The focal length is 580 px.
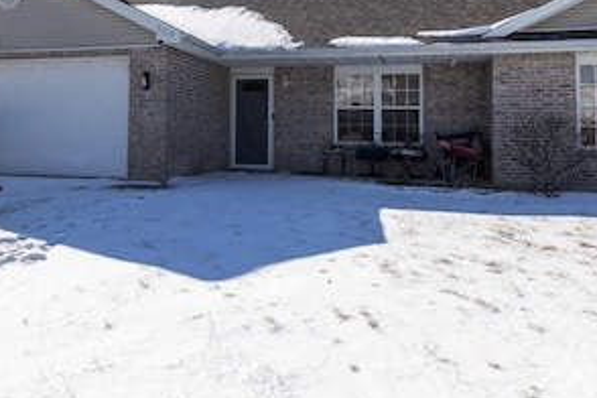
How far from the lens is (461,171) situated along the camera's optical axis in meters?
11.7

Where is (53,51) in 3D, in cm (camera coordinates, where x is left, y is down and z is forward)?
(460, -276, 1043)

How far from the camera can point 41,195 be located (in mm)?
8529

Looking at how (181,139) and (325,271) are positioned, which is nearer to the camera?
(325,271)

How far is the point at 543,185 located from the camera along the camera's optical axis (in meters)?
10.6

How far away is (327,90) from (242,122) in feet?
6.90

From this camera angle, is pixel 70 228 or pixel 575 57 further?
pixel 575 57

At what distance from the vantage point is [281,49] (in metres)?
11.4

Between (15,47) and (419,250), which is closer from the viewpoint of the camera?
(419,250)

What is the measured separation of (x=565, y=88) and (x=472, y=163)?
2232 millimetres

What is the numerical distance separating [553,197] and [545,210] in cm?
125

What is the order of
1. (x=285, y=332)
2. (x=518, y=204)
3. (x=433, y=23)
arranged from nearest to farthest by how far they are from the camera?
(x=285, y=332) < (x=518, y=204) < (x=433, y=23)

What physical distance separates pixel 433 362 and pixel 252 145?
32.7ft

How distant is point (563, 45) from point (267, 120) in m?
6.13

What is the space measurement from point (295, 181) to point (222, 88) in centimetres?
314

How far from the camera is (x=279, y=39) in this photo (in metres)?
12.1

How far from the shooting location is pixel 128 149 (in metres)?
10.4

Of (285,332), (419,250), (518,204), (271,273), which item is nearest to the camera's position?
(285,332)

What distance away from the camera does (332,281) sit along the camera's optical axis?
4.99 meters

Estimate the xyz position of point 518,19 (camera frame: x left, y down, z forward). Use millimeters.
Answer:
(-4076, -3346, 10582)

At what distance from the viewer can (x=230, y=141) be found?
13.1 m

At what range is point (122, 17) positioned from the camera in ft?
32.9

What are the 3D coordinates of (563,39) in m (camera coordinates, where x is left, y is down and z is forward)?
(-4.71, -2.86, 10.24)
